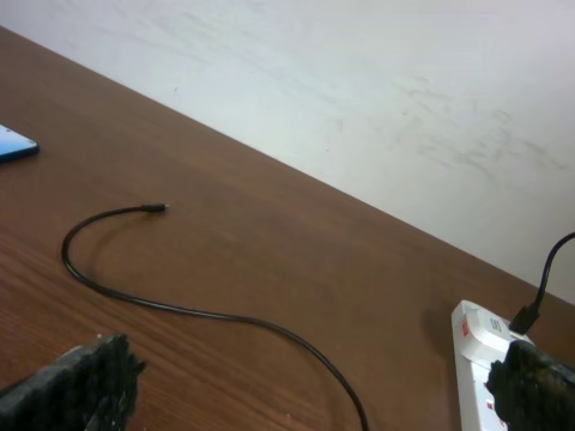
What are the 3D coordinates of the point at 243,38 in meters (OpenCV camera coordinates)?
(-0.065, -0.266, 0.590)

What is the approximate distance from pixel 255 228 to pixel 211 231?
56 millimetres

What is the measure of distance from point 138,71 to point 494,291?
66.0cm

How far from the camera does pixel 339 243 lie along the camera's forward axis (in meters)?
0.499

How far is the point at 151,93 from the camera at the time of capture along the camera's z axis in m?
0.670

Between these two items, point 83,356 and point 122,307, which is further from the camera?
point 122,307

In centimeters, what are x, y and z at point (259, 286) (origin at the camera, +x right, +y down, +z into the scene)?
(-2.6, 6.8, 37.8)

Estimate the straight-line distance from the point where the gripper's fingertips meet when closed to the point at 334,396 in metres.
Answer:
0.236

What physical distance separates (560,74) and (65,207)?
1.988 ft

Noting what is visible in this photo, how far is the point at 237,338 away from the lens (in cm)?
31.8

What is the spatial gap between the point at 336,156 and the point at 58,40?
50.6 centimetres

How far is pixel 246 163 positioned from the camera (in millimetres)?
599

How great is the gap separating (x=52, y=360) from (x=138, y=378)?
2.08 inches

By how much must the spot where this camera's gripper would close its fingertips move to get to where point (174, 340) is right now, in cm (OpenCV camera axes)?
(-9.1, 5.9, 20.2)

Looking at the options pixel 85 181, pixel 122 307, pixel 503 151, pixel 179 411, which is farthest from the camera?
pixel 503 151

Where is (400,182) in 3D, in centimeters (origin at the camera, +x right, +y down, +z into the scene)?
(18.1, -5.3, 60.8)

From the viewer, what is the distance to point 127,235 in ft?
1.229

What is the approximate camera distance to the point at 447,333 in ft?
1.376

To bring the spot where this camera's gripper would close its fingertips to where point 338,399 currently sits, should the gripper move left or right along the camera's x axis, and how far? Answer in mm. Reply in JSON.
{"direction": "right", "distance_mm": 32}

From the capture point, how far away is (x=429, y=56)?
0.525 metres

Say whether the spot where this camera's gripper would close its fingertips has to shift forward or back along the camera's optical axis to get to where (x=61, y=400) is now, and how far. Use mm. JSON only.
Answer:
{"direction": "back", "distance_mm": 22}

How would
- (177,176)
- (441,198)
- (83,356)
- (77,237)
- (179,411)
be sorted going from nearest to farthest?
(83,356), (179,411), (77,237), (177,176), (441,198)

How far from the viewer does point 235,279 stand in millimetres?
375

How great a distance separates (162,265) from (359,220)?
31.2 cm

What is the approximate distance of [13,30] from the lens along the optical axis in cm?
69.6

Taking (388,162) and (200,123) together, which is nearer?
(388,162)

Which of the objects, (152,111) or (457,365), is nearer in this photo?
(457,365)
